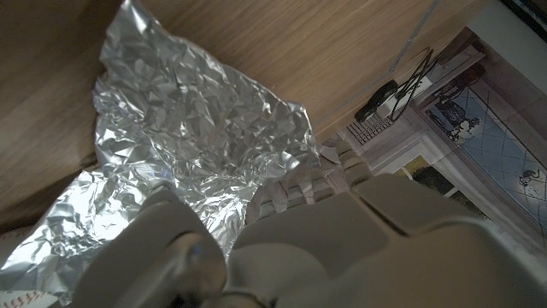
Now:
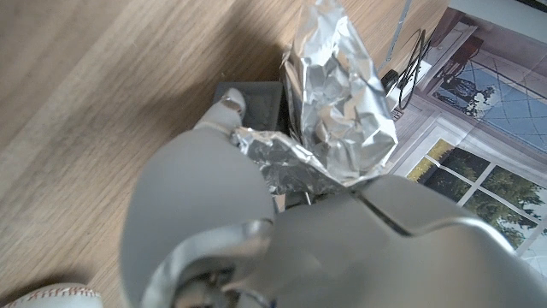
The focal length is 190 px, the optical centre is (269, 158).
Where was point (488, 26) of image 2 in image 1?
[495, 57]
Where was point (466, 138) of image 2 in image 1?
[442, 159]
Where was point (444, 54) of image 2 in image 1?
[447, 74]
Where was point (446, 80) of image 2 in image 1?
[441, 101]
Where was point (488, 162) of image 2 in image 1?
[452, 186]
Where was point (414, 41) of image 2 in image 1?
[421, 57]
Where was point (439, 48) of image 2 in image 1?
[445, 67]
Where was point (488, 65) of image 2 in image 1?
[482, 96]
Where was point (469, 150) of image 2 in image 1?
[441, 171]
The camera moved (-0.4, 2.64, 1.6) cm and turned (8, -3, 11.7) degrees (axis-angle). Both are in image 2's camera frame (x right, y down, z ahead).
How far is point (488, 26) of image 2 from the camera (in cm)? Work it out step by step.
Same point in image 1: (495, 57)
Lens distortion: small, but non-square pixels can throw off triangulation
Estimated depth ≈ 56.5 cm
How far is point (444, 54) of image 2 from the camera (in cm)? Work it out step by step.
Same point in image 1: (447, 74)
Lens distortion: small, but non-square pixels can throw off triangulation
Estimated depth ≈ 59.8 cm
